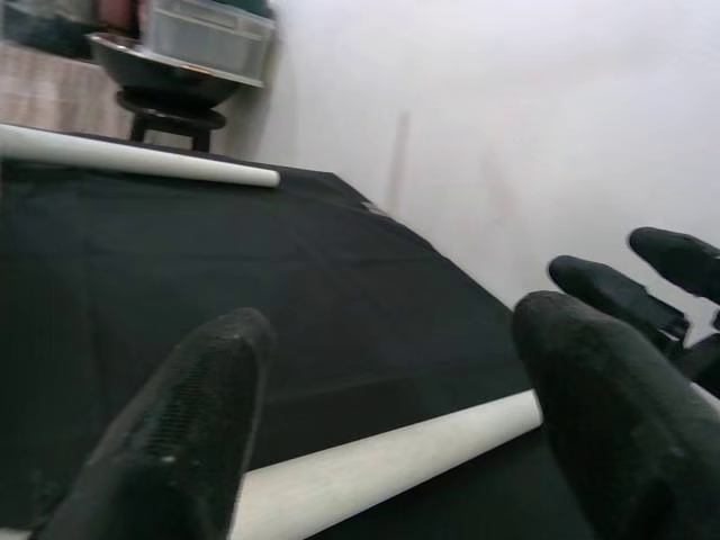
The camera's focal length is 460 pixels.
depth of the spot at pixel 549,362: 8.1 cm
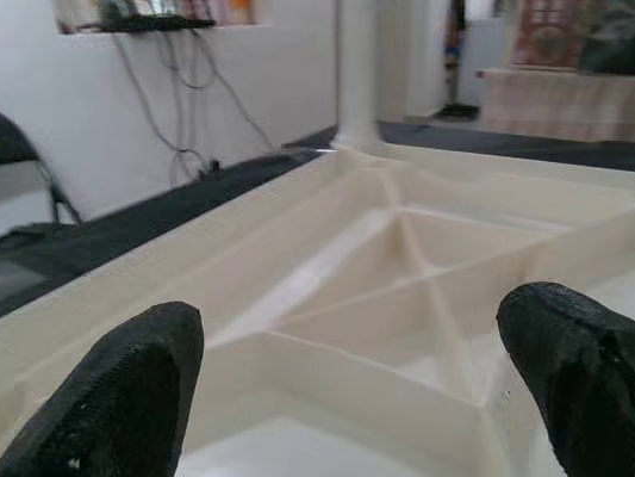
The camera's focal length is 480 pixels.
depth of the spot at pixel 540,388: 8.5 cm
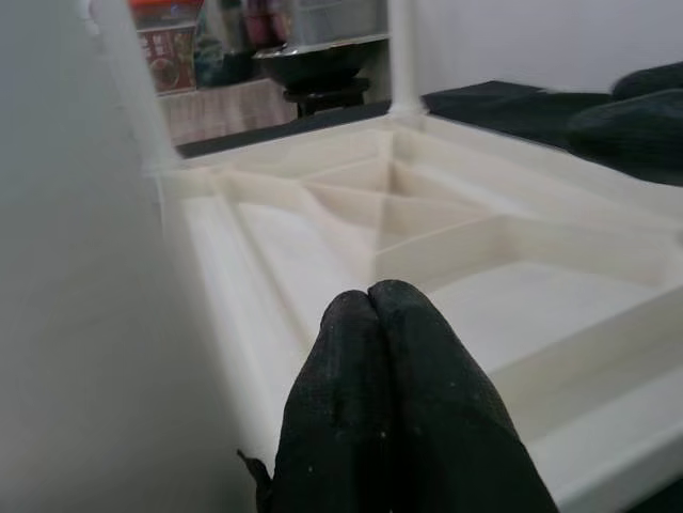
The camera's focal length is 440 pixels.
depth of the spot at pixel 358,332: 7.2 cm
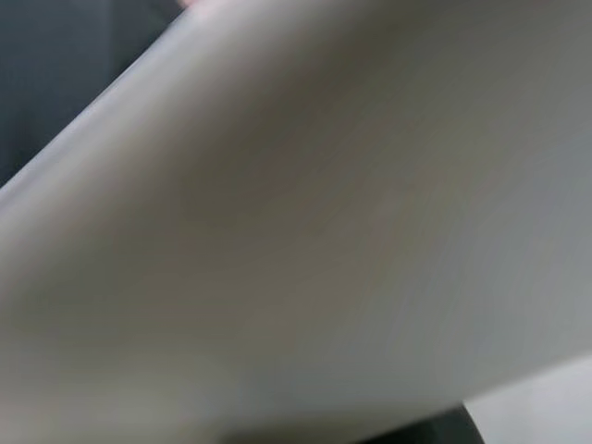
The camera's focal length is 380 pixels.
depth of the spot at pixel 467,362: 6.4 cm
